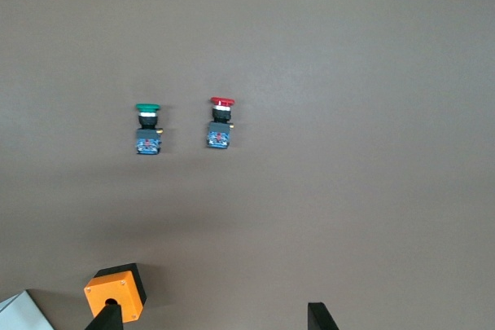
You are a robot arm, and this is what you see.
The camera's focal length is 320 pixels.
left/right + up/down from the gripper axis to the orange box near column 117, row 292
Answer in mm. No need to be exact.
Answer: 182 mm left, 144 mm down
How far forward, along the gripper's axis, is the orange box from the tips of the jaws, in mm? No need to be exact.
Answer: Around 343 mm
